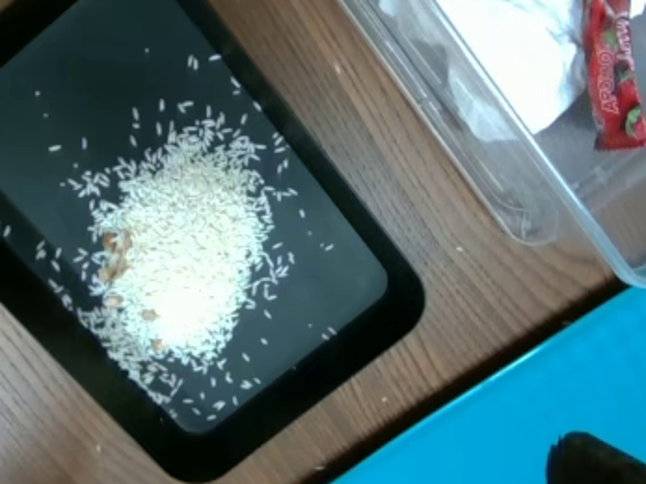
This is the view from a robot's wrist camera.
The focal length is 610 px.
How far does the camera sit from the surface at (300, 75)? 35.4 centimetres
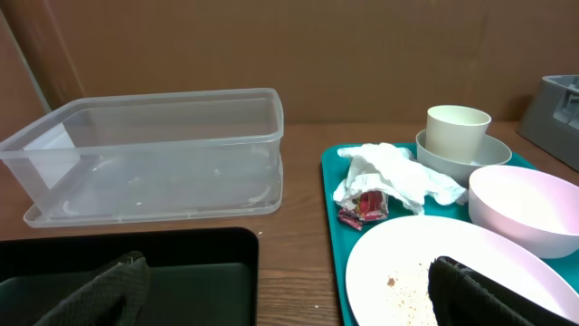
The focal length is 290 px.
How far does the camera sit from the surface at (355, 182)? 36.2 centimetres
